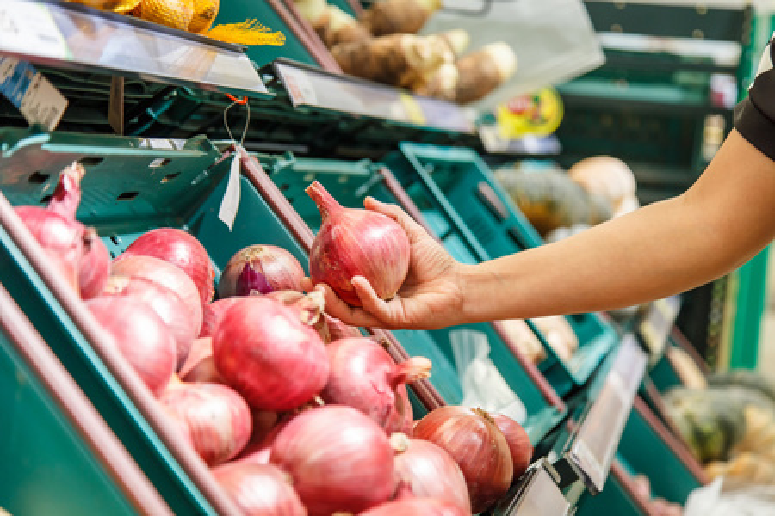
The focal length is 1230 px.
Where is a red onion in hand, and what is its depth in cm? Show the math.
Position in the image: (357, 248)
Edges: (307, 193), (398, 288)
Span in the image = √((398 - 307)² + (288 - 193)²) = 132 px
Real span ≈ 10.4 cm
Depth = focal length × real span / span in the image = 1230 × 10.4 / 132 = 96.9 cm
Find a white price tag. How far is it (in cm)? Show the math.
Position in the image: (231, 195)
Edges: (229, 229), (238, 148)
Span in the image = √((238 - 229)² + (229 - 148)²) = 81 px
Real span ≈ 6.9 cm
Depth = focal length × real span / span in the image = 1230 × 6.9 / 81 = 104.8 cm
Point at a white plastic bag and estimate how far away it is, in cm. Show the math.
Position in the image: (483, 377)
Edges: (453, 331), (520, 423)
Span in the image = √((520 - 453)² + (423 - 331)²) = 114 px
Real span ≈ 12.3 cm
Depth = focal length × real span / span in the image = 1230 × 12.3 / 114 = 132.7 cm
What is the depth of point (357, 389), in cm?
87.4
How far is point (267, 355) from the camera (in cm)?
83.3
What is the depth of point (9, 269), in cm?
78.8
